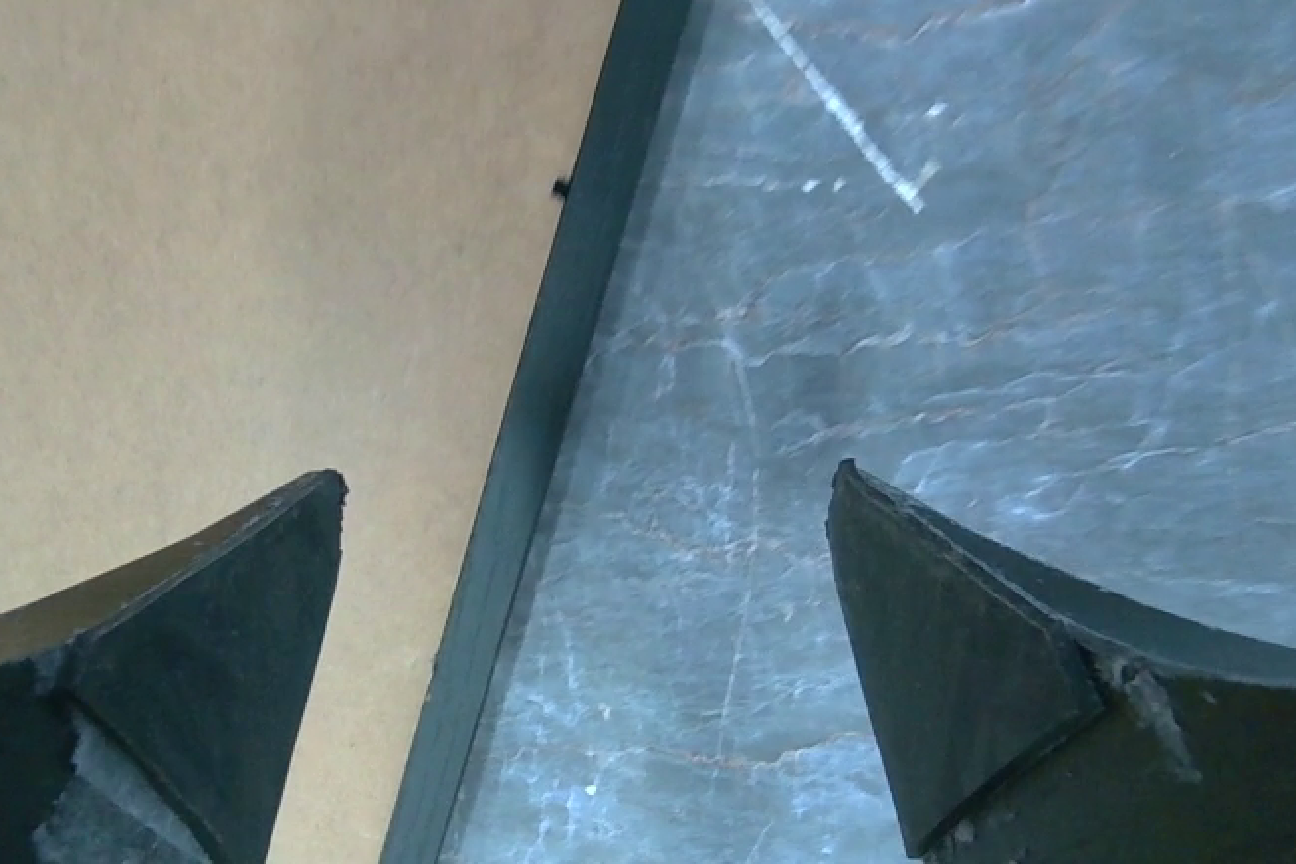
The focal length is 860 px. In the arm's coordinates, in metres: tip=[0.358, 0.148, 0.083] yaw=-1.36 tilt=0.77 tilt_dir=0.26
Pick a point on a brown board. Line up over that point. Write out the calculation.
Brown board: pixel (167, 145)
Going straight down, the gripper lands at: (602, 421)
Gap right in the image ≈ -0.110 m
Gap up in the image ≈ 0.071 m
Image right, in the arm's axes = (cos(yaw), sin(yaw)) = (cos(-1.36), sin(-1.36)) = (0.209, -0.978)
Image up, in the arm's axes = (-sin(yaw), cos(yaw)) = (0.978, 0.209)
Move = gap right × image right + gap up × image up = -0.110 × (0.209, -0.978) + 0.071 × (0.978, 0.209) = (0.046, 0.122) m
Target = tip + move = (0.358, 0.148) + (0.046, 0.122) = (0.404, 0.270) m
Length of the move = √(0.046² + 0.122²) = 0.130 m
Already lined up (within 0.02 m)? 0.130 ≥ 0.02, so no
